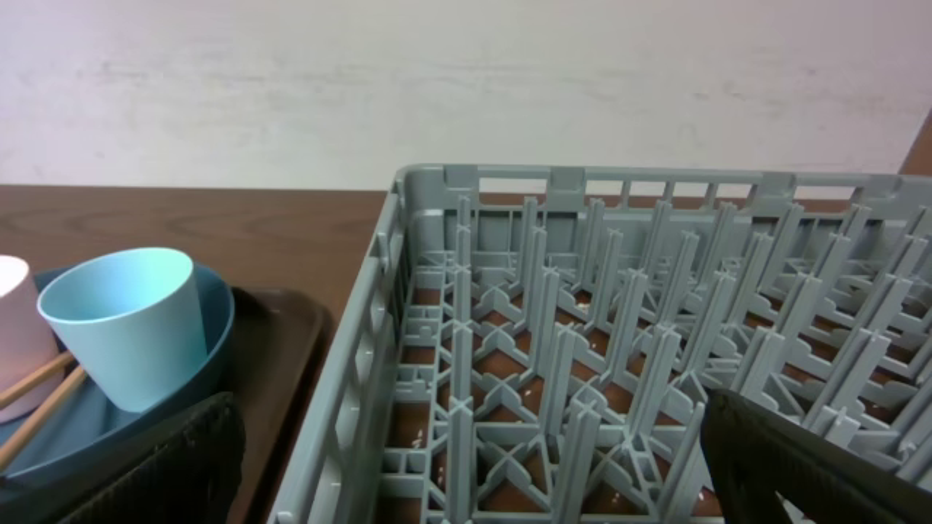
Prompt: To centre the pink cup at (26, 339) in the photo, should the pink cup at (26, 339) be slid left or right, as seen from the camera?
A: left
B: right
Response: B

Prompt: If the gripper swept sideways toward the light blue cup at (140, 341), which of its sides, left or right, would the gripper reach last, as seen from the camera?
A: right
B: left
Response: B

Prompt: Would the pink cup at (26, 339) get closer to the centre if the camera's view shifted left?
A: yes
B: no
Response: A

